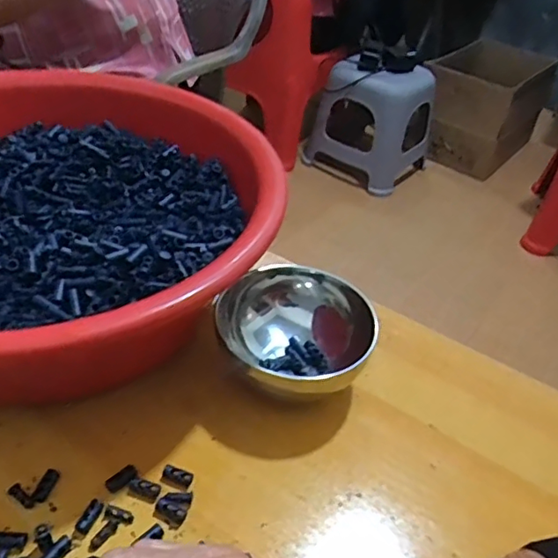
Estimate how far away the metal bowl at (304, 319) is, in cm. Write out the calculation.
Edge pixels: (215, 329), (379, 329)
Physical span ~ 11.6 cm
Apparent span = 379 - 215 = 164 px
Focal length ~ 570 px
Distance from the camera = focal length * physical span / apparent span = 570 * 11.6 / 164 = 40.3 cm
